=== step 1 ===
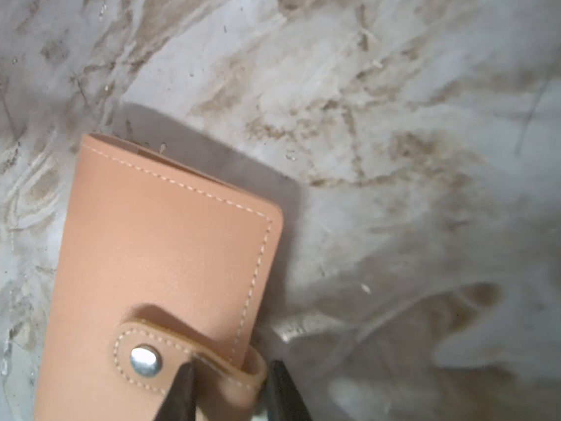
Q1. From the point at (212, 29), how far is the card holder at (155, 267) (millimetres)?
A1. 70

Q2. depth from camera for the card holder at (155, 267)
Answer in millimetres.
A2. 94

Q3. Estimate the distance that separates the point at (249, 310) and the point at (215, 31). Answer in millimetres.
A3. 78

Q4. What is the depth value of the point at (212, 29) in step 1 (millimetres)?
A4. 99

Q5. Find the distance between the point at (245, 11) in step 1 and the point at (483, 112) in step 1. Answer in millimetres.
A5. 66

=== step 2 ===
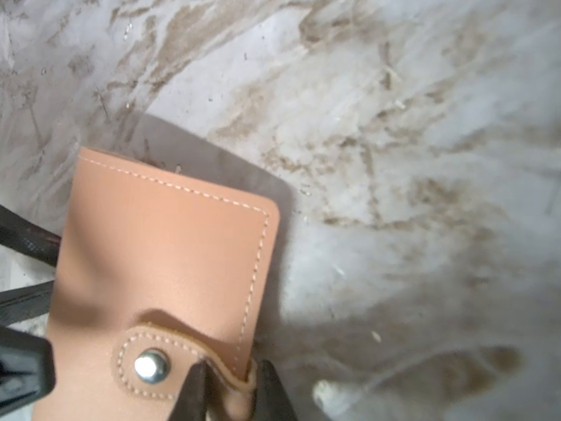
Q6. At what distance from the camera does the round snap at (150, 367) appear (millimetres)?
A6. 93

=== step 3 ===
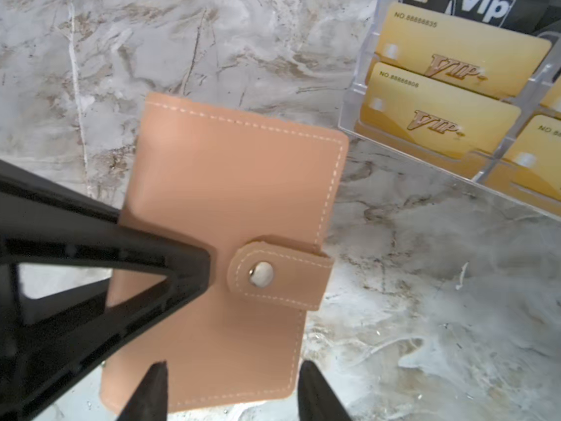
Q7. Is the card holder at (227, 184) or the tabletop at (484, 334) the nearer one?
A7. card holder

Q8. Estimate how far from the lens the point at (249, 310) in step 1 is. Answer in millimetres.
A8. 90

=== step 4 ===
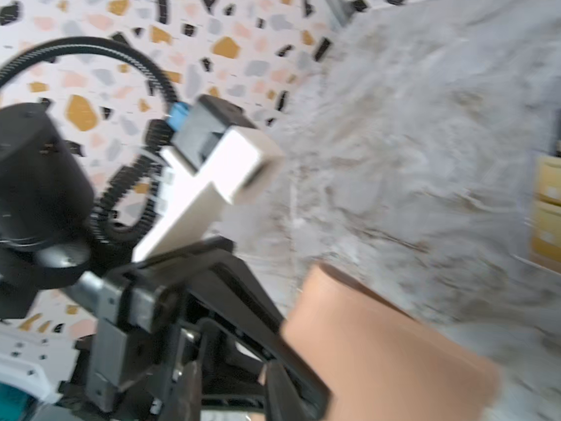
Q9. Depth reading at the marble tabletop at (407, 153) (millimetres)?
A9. 454

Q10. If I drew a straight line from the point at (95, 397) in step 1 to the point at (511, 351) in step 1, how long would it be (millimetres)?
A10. 115

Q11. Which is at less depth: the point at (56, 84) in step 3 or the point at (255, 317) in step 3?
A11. point at (255, 317) in step 3

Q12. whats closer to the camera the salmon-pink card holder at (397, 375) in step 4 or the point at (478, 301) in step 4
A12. salmon-pink card holder at (397, 375) in step 4

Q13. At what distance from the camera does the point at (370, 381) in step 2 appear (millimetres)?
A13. 87

